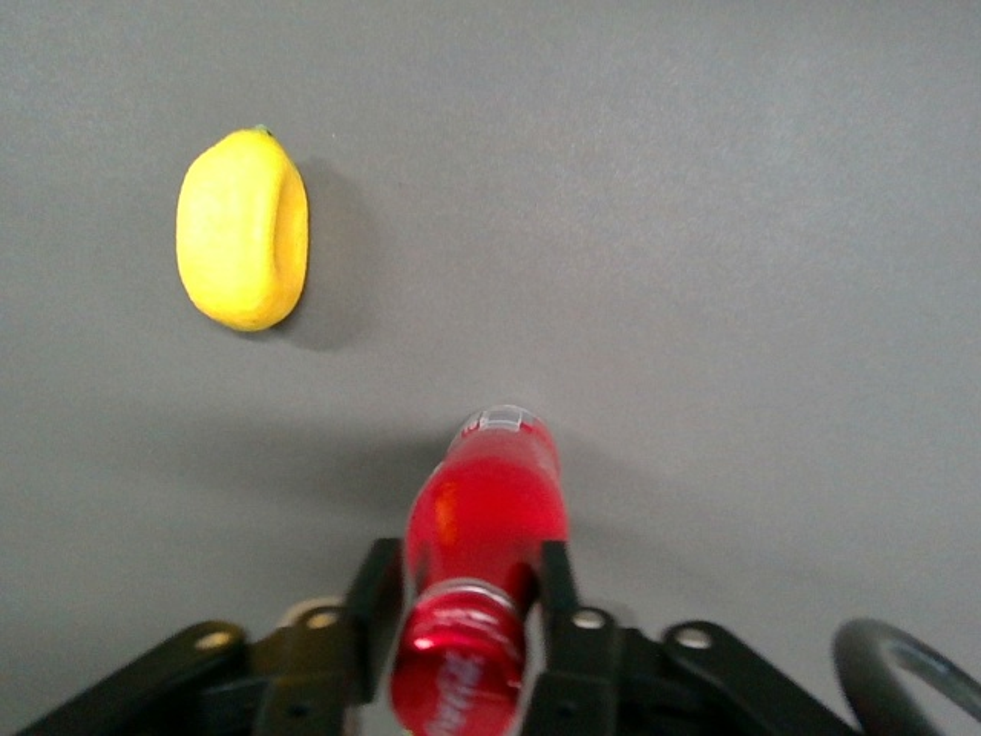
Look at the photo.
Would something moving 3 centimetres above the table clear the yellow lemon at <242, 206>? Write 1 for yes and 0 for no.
0
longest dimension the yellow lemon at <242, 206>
about 8.1 centimetres
